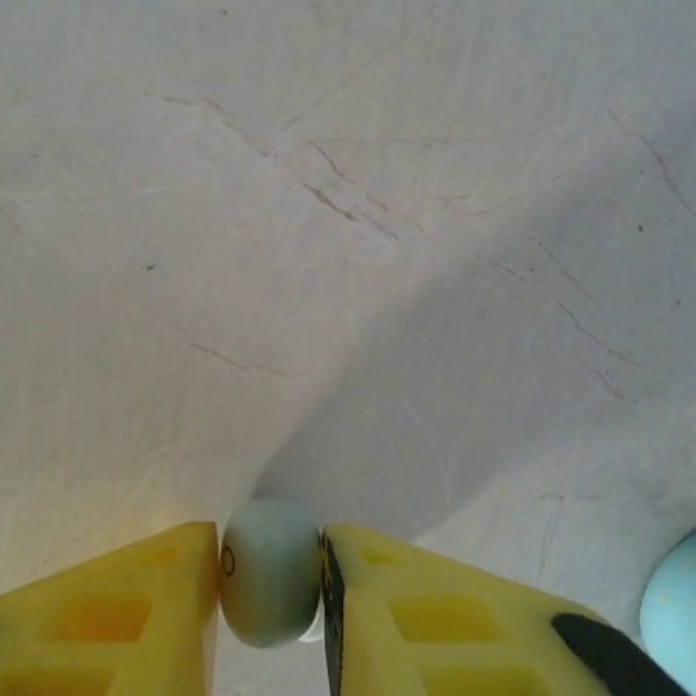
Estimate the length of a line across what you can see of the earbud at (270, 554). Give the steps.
Actual size ≈ 2.0 cm
Endpoints: (270, 498), (270, 646)
Apparent size = 646 − 498 = 148 px
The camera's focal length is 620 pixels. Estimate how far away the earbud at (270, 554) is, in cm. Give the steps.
Depth = focal length × actual size ÷ apparent size = 620 × 2.0 ÷ 148 = 8.4 cm
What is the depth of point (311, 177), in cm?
8.6
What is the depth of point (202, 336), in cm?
8.6
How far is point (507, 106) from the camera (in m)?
0.095
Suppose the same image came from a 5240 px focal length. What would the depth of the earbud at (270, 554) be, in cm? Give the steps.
Depth = focal length × actual size ÷ apparent size = 5240 × 2.0 ÷ 148 = 70.8 cm
